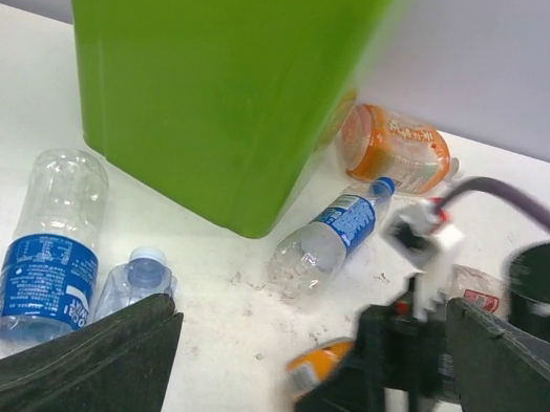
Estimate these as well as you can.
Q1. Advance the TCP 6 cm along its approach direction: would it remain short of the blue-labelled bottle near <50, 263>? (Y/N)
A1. Y

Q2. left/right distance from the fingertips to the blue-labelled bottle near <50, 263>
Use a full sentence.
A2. In the left-right direction, the blue-labelled bottle near <50, 263> is displaced from the claw by 19.8 cm to the left.

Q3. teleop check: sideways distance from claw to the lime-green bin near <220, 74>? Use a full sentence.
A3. Taken left-right from the claw, the lime-green bin is located 8.1 cm to the left.

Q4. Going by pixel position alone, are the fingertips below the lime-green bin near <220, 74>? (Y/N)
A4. Y.

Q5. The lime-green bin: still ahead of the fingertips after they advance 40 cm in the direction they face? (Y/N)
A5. N

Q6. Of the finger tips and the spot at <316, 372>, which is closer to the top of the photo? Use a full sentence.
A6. The finger tips are closer to the top edge than the spot at <316, 372>.

